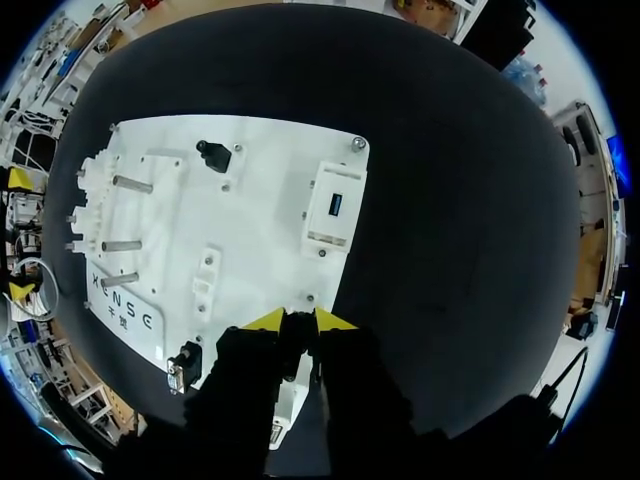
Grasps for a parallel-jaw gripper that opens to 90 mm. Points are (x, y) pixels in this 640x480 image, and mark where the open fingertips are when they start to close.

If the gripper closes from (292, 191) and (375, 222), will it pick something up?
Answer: Yes

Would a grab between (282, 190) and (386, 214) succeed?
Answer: Yes

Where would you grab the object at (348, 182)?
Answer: [[294, 199], [371, 218]]

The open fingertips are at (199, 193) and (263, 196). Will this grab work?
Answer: No

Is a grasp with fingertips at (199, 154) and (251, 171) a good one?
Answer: Yes

